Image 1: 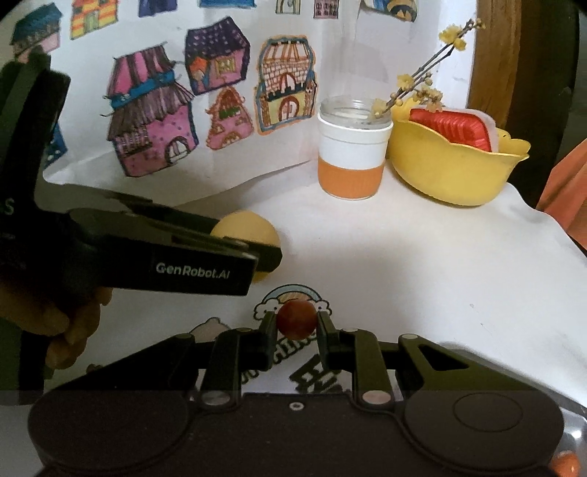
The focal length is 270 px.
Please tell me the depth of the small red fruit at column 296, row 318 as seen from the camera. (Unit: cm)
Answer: 13.4cm or so.
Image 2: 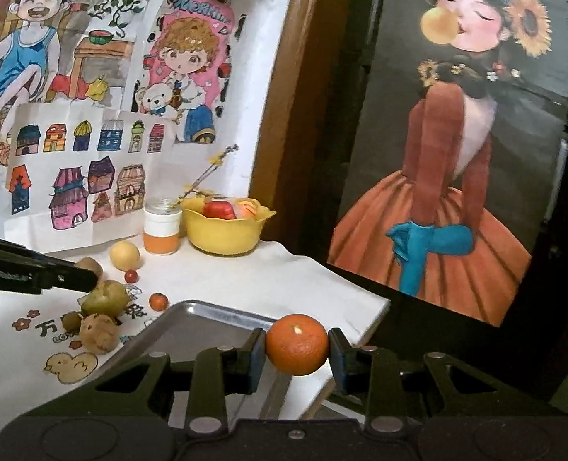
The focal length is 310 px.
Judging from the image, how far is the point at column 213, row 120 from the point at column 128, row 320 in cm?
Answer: Around 52.0cm.
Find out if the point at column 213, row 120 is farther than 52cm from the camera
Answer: Yes.
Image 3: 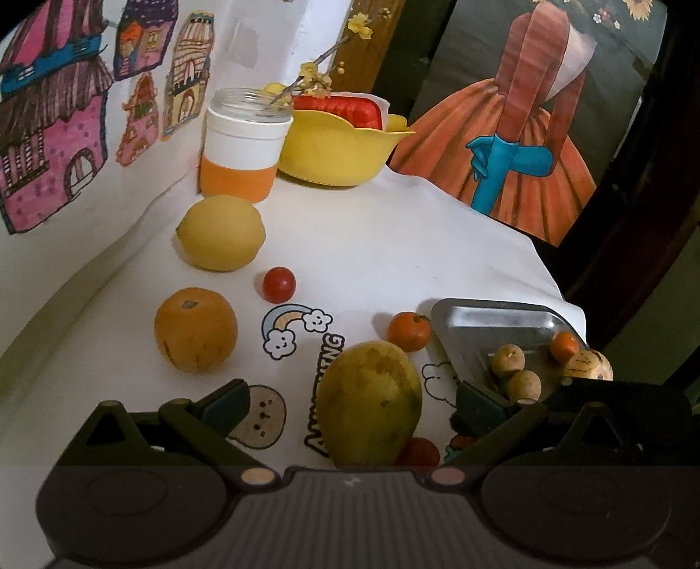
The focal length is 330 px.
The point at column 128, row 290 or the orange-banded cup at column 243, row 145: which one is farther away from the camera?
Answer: The orange-banded cup at column 243, row 145 is further.
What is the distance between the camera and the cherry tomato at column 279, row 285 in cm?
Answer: The depth is 21.6cm.
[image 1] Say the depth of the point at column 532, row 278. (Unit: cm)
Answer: Approximately 22.0cm.
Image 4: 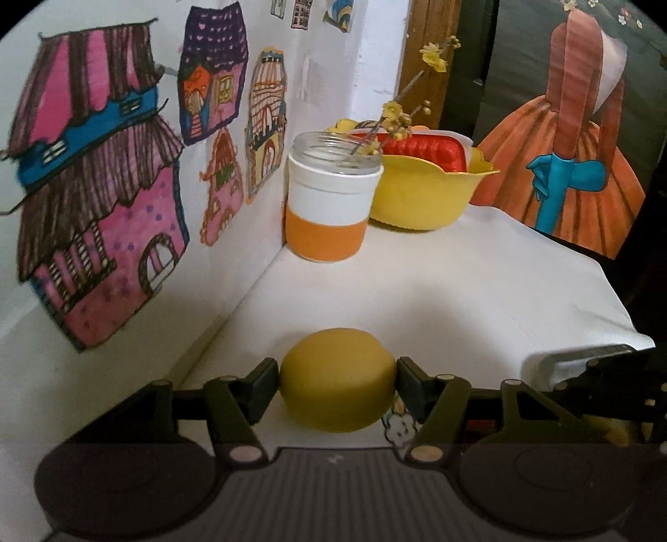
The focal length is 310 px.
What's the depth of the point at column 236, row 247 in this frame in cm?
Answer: 19.1cm.
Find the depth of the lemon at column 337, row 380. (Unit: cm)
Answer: Roughly 13.8cm from the viewpoint.
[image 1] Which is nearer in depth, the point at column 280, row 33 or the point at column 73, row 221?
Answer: Should be the point at column 73, row 221.
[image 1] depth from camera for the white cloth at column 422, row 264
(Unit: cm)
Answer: 24.3cm or so.
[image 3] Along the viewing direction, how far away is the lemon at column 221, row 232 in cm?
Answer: It's 19.9cm away.
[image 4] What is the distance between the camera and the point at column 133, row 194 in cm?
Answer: The point at column 133, row 194 sits about 9.3cm away.
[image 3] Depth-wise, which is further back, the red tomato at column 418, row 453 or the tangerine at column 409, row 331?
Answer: The tangerine is further away.
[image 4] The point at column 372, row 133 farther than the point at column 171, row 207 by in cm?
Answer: The point at column 372, row 133 is farther by 14.7cm.
